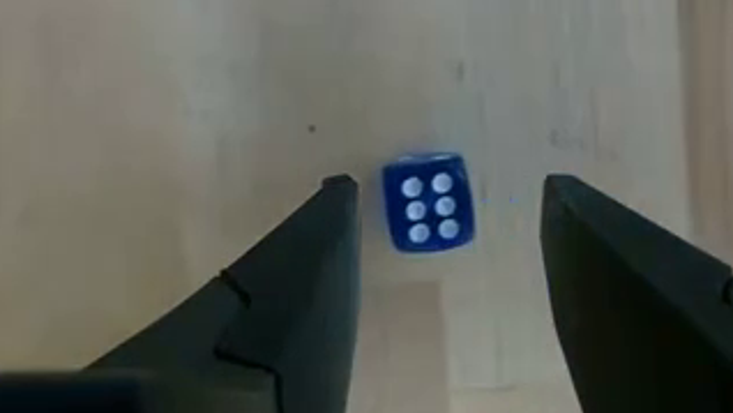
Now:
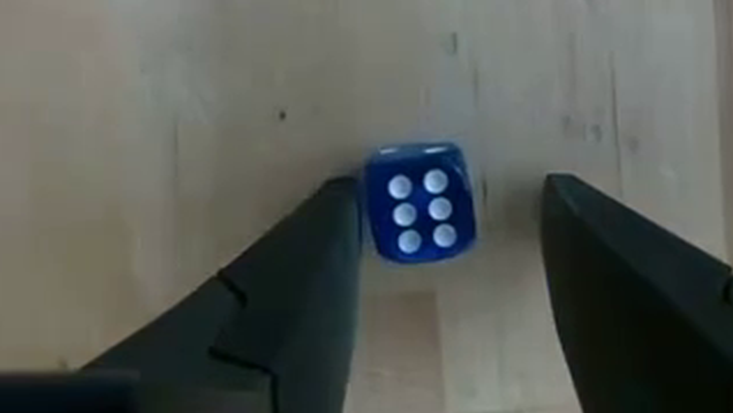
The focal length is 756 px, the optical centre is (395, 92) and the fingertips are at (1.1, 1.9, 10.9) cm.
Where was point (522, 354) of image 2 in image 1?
[517, 336]
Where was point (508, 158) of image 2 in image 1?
[504, 164]
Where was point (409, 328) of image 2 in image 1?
[416, 314]
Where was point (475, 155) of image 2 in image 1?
[475, 162]
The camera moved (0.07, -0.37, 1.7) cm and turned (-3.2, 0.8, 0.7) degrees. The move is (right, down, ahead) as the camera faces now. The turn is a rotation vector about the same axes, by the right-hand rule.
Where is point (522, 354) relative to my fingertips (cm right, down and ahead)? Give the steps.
Same point in image 1: (517, 336)
Lens distortion: small
Corrected for the turn = (517, 336) rotated by (3.2, -0.8, -0.7) degrees = (507, 288)
Parallax in y = 288 − 354 = -66 px
Pixels from centre = 288 − 92 = 196 px
Depth = (focal length × move down − pixels from centre × move ahead) ÷ parallax = (756 × (-0.37) − 196 × 1.7) ÷ (-66) = (-279.72 − 333.2) ÷ (-66) = -612.92 ÷ (-66) = 9.3 cm
Right of the camera = (x − centre x) × depth ÷ focal length = (522 − 395) × 9.3 ÷ 756 = 1.6 cm
Down from the camera = (y − centre y) × depth ÷ focal length = (354 − 92) × 9.3 ÷ 756 = 3.2 cm
Offset = (right, down, depth) − fingertips = (1.6, 3.2, 9.3) − (1.1, 1.9, 10.9) = (0.5, 1.3, -1.6) cm
If I closed now, would that point be between the fingertips? yes
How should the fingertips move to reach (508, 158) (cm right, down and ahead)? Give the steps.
Same point in image 1: (504, 164)
Lens distortion: small
Corrected for the turn = (504, 164) rotated by (3.2, -0.8, -0.7) degrees = (493, 120)
Parallax in y = 120 − 158 = -38 px
Pixels from centre = 120 − 92 = 28 px
Depth = (focal length × move down − pixels from centre × move ahead) ÷ parallax = (756 × (-0.37) − 28 × 1.7) ÷ (-38) = (-279.72 − 47.6) ÷ (-38) = -327.32 ÷ (-38) = 8.6 cm
Right of the camera = (x − centre x) × depth ÷ focal length = (508 − 395) × 8.6 ÷ 756 = 1.3 cm
Down from the camera = (y − centre y) × depth ÷ focal length = (158 − 92) × 8.6 ÷ 756 = 0.8 cm
Offset = (right, down, depth) − fingertips = (1.3, 0.8, 8.6) − (1.1, 1.9, 10.9) = (0.2, -1.1, -2.3) cm
If I closed now, would that point be between the fingertips? no
